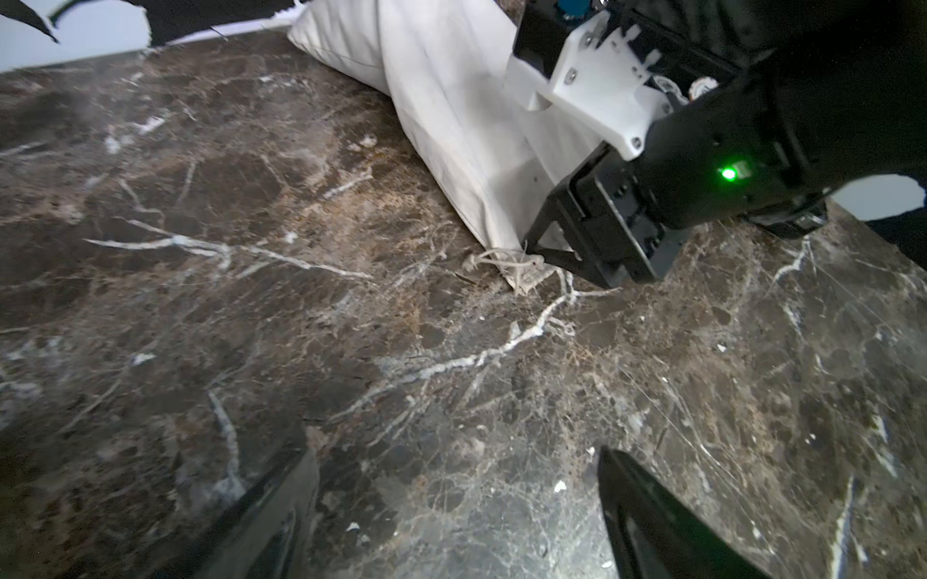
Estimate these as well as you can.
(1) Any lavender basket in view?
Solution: nope
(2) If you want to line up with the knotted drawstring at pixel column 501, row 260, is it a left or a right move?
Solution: right
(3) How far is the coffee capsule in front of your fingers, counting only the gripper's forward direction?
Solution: I'd need a view that shows the coffee capsule, and this one doesn't.
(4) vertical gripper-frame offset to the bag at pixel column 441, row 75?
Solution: 11 cm up
